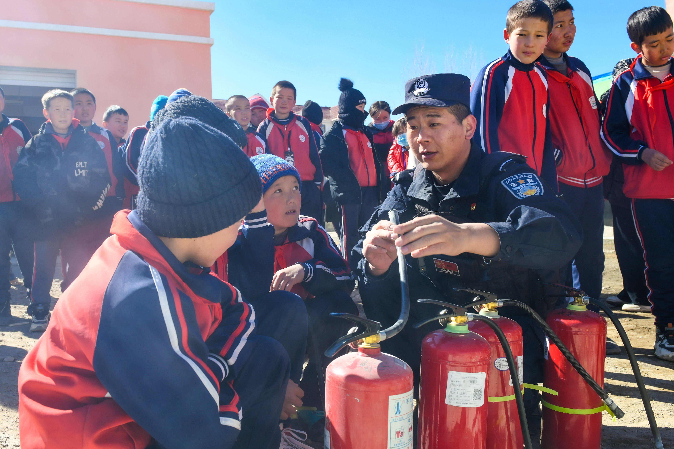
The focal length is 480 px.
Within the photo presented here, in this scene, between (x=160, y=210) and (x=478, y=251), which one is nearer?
(x=160, y=210)

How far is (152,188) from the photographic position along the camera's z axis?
128cm

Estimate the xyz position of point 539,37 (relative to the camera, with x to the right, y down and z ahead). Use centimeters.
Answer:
(121, -112, 289)

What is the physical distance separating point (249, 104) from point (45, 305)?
3244 mm

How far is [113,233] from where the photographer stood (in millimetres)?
1316

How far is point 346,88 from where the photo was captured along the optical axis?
247 inches

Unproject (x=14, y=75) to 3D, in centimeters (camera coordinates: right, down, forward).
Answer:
(-732, -337, 1094)

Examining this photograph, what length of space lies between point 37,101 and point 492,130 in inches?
551

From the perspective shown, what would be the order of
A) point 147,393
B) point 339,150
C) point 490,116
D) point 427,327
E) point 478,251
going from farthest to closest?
point 339,150 → point 490,116 → point 427,327 → point 478,251 → point 147,393

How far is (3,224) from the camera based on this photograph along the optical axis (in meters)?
4.32

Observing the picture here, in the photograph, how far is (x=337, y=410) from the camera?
144cm

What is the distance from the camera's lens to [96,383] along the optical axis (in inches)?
46.5

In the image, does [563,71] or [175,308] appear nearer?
[175,308]

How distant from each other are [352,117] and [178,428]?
17.1 ft

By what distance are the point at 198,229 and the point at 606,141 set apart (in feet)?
10.3

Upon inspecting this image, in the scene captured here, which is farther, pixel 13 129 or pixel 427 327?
pixel 13 129

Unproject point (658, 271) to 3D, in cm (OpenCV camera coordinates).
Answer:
(211, 31, 317)

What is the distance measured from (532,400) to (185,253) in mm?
1600

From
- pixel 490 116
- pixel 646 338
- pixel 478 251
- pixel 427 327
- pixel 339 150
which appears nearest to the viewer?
pixel 478 251

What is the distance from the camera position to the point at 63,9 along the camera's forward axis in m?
11.2

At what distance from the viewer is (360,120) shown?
6031 mm

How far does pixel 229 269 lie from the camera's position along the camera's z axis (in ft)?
7.59

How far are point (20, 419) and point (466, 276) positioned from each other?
1631mm
